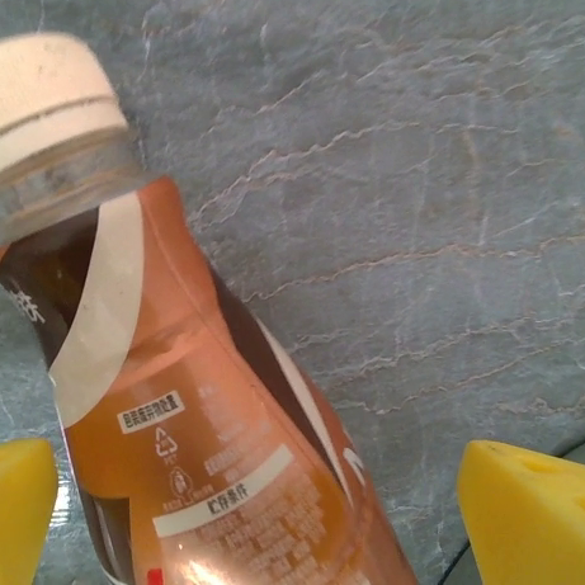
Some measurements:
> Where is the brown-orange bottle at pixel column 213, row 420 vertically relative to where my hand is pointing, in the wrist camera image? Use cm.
up by 1.5 centimetres
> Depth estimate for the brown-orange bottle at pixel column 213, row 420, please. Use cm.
approximately 8.2 centimetres
